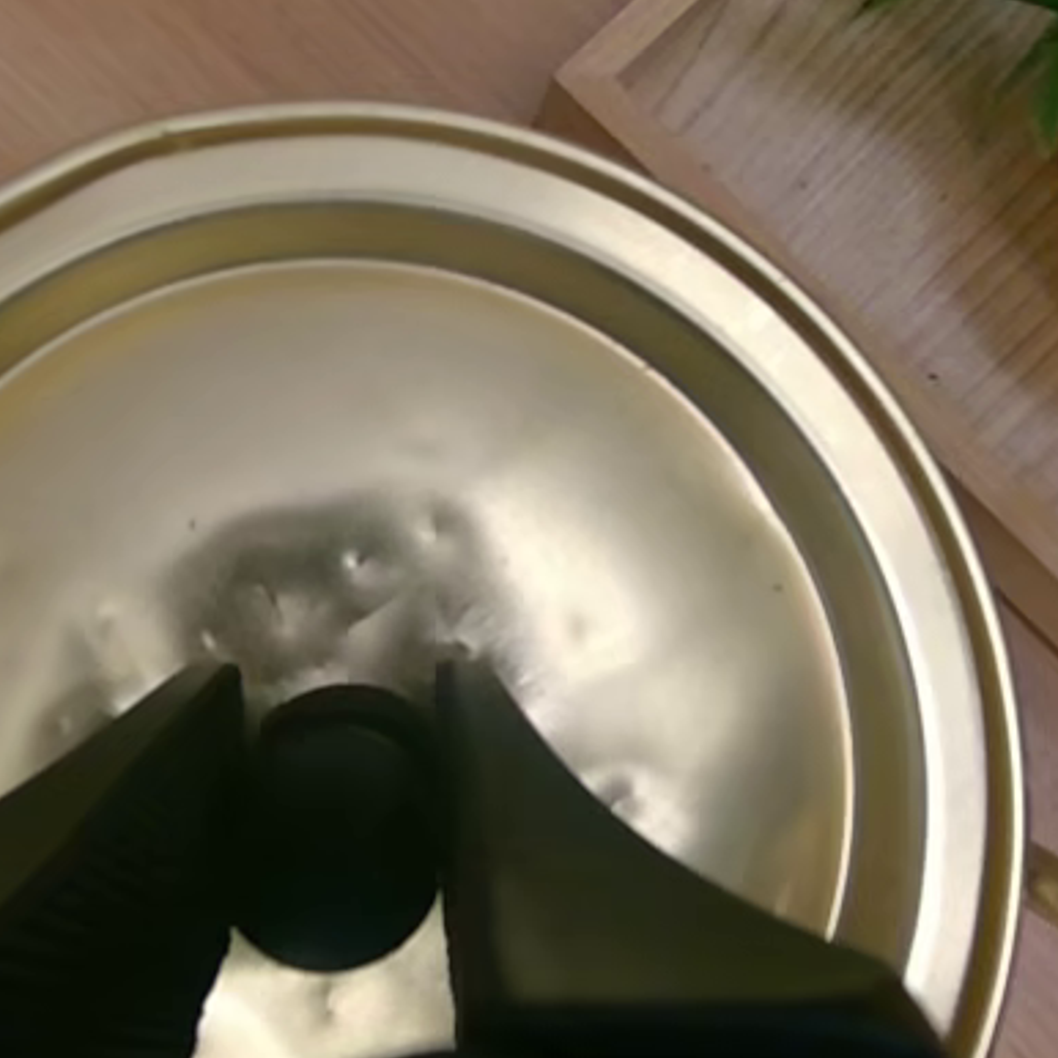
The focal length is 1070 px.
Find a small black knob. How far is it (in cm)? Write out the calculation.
Location: (341, 859)
Edge pixels: (338, 686), (338, 971)
Size in pixels = 971 − 686 = 285 px
Actual size ≈ 3.1 cm
Depth = focal length × actual size ÷ size in pixels = 1070 × 3.1 ÷ 285 = 11.6 cm
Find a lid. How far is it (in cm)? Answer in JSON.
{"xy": [385, 475], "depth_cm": 14.3}
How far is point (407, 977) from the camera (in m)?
0.134
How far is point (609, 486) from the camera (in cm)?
14.4
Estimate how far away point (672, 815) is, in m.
0.142
